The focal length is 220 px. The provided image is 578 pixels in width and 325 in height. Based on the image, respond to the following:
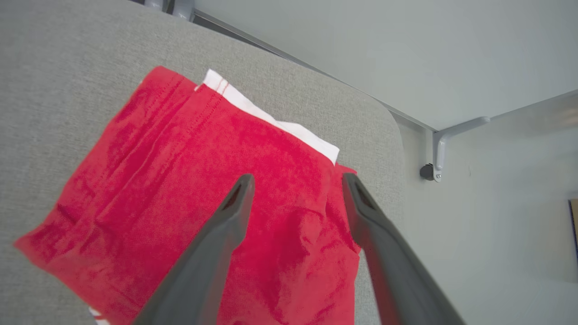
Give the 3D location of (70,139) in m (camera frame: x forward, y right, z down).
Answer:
(0.163, -0.164, -0.017)

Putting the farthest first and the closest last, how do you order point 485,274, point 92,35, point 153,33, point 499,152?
point 499,152 > point 485,274 > point 153,33 > point 92,35

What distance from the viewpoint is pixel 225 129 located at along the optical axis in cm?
19.2

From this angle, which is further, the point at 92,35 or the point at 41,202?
the point at 92,35

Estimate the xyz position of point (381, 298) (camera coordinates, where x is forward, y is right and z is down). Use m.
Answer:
(0.065, 0.027, 0.040)

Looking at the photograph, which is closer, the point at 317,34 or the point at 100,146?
the point at 100,146

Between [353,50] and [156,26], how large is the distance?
565 mm

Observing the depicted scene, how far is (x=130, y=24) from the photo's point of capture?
20.7 centimetres

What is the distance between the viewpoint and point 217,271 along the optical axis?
0.222 feet

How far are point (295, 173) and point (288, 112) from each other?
0.289 feet

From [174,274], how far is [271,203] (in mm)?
136

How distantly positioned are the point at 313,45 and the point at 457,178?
30.37 inches

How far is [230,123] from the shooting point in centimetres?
19.4

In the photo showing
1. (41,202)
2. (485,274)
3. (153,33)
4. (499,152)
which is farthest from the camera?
(499,152)

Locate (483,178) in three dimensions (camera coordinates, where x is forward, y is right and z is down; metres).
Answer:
(0.911, 0.813, 0.069)

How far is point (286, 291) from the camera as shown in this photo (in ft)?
0.61

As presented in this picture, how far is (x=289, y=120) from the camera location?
0.26 m

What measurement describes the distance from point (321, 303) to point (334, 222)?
7.3 cm

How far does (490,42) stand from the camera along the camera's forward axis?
0.51 meters

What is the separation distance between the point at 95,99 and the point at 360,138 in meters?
0.29

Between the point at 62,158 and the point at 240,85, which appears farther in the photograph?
the point at 240,85

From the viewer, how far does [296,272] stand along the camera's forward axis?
0.621 ft

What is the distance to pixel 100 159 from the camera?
16.1 cm
